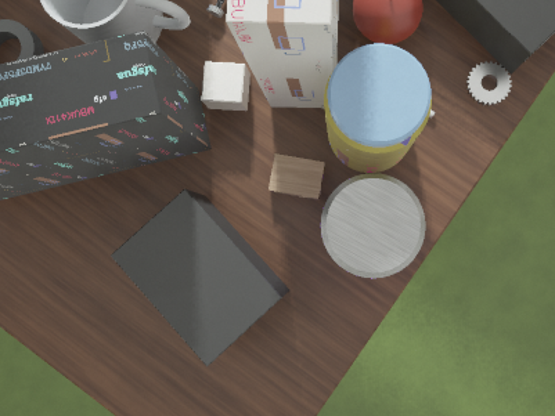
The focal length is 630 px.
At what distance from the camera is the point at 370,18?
19.98 inches

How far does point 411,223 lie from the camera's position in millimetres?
434

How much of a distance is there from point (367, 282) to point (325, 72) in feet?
0.648

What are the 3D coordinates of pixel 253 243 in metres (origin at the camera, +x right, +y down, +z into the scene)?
(-0.020, 0.031, 0.555)

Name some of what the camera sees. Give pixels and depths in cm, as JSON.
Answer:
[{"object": "cube", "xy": [226, 86], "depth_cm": 53.0}, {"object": "jar", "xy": [375, 107], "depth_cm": 40.3}, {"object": "block", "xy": [296, 176], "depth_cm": 53.8}]

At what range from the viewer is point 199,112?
1.797 ft

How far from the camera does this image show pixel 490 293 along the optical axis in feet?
4.573

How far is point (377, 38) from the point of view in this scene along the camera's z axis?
20.47 inches

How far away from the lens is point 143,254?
1.604 feet

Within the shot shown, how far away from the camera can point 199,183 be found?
0.563 metres

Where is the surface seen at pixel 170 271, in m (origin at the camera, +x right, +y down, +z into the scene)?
(-0.079, 0.047, 0.486)

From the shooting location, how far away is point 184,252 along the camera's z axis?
1.594 ft
